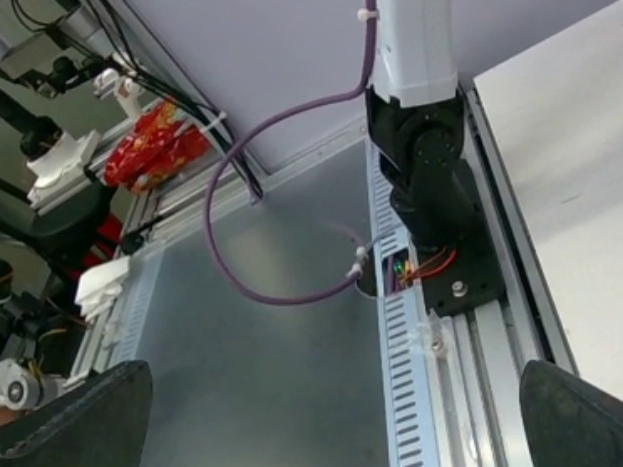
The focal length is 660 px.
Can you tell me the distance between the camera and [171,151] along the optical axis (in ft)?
3.638

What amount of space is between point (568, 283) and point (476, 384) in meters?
0.108

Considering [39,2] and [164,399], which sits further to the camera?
[39,2]

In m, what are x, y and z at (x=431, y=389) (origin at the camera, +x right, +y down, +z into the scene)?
(0.094, 0.122, 0.505)

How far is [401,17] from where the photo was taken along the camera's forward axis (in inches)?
19.11

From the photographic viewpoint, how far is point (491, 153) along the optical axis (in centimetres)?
67.5

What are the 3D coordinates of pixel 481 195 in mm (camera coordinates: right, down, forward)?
(167, -37, 641)

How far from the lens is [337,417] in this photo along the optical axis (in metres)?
0.543

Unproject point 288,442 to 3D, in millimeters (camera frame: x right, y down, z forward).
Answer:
(-19, 180, 554)

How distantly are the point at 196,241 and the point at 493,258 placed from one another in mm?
488

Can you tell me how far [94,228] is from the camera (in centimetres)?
182.8

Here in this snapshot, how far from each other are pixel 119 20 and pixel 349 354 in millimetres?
492

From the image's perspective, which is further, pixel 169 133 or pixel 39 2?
pixel 169 133

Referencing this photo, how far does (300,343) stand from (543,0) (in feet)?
1.647

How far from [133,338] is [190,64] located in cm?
35.4

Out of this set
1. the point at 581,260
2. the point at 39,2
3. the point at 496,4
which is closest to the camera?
the point at 581,260

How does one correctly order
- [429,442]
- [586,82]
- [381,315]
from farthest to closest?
[586,82] → [381,315] → [429,442]

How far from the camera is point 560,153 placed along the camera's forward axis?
0.614 meters

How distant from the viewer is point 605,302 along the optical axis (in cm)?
46.9

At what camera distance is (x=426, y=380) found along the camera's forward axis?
51.3 centimetres

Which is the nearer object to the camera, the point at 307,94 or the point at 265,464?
the point at 265,464

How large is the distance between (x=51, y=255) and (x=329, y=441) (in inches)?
62.09

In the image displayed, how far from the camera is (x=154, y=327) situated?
2.718ft
